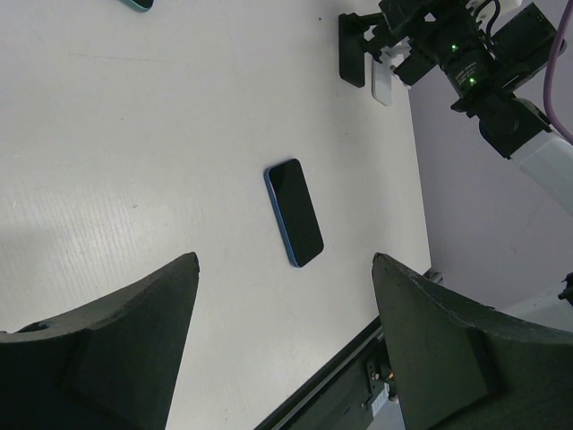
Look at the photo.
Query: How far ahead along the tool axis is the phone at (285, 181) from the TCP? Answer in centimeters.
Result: 26.4 centimeters
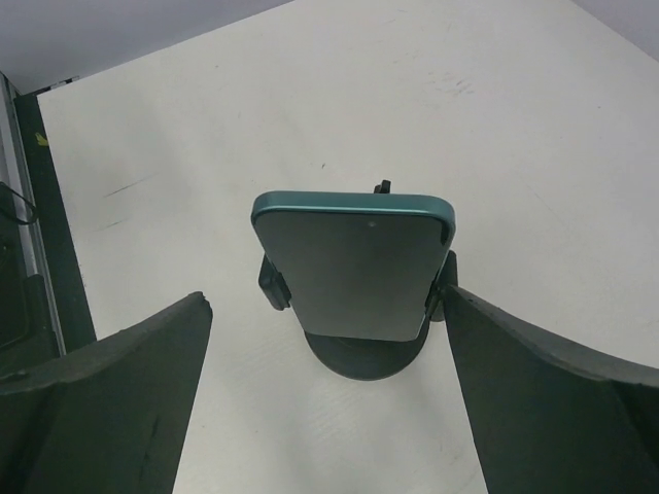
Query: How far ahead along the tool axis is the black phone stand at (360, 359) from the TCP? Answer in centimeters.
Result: 6.1 centimeters
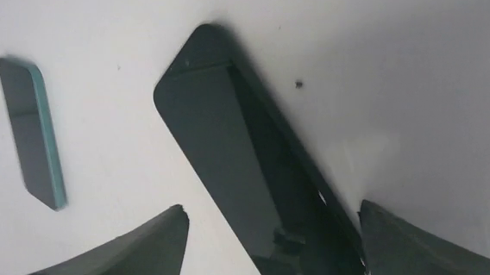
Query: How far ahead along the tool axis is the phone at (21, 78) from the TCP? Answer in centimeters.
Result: 17.0 centimeters
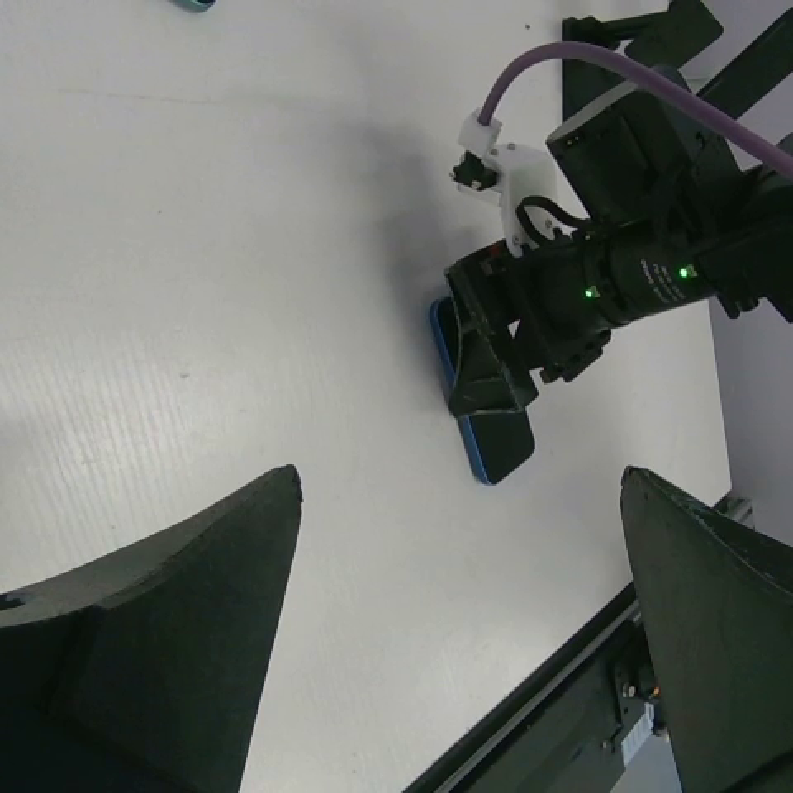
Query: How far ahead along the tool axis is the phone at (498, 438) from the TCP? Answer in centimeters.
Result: 21.5 centimeters
